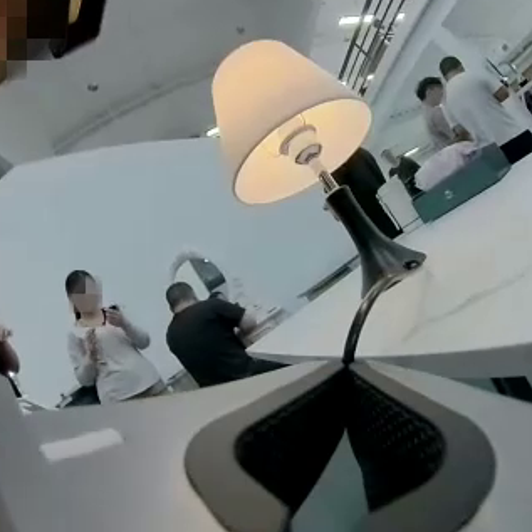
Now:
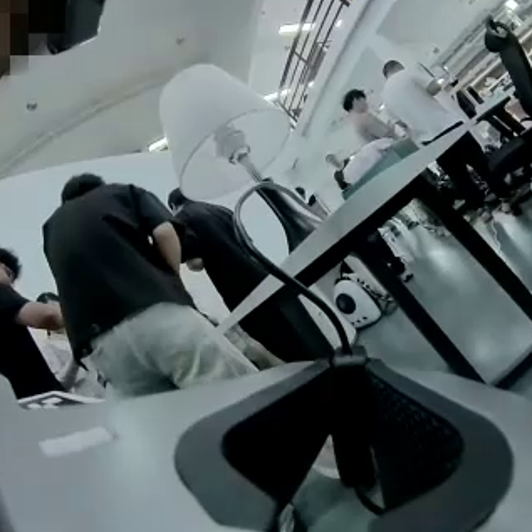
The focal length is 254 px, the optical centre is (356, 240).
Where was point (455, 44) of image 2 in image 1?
[525, 41]
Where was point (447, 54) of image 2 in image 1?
[515, 51]
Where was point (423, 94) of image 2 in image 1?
[489, 99]
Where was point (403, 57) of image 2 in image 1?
[468, 54]
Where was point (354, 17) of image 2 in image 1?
[418, 10]
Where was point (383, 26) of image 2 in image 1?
[448, 19]
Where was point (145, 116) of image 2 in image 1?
[204, 103]
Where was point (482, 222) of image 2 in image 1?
out of view
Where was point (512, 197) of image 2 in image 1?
out of view
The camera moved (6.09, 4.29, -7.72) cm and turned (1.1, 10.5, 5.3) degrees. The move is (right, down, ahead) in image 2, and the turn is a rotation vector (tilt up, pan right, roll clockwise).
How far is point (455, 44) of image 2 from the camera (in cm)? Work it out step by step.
Same point in image 1: (525, 41)
Lens distortion: too large to triangulate
Estimated depth ≈ 255.2 cm
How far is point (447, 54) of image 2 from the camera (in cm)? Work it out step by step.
Same point in image 1: (515, 51)
Lens distortion: too large to triangulate
Estimated depth ≈ 267.6 cm
